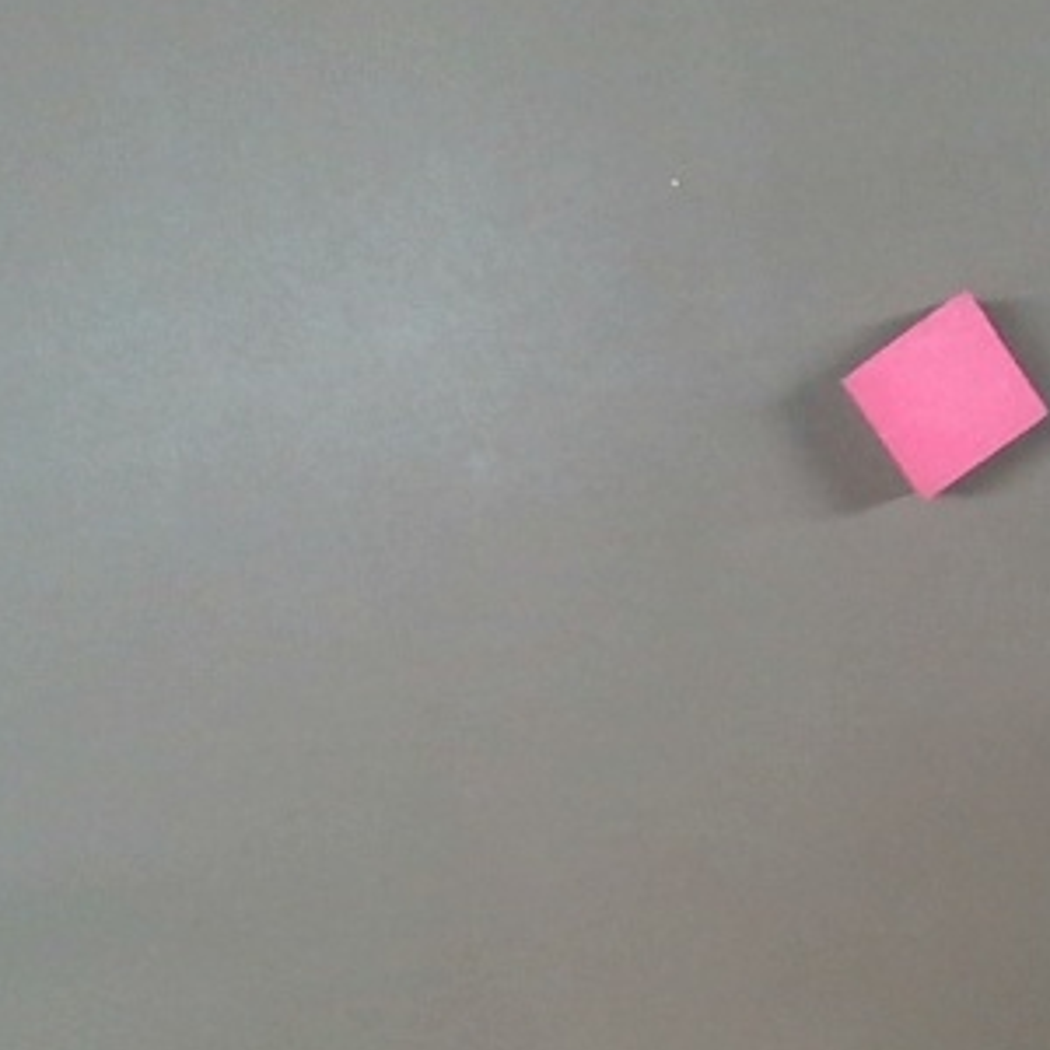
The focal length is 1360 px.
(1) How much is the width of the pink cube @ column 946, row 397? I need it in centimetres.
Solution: roughly 5.8 centimetres
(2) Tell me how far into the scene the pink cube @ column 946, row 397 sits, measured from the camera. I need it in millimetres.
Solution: roughly 542 millimetres
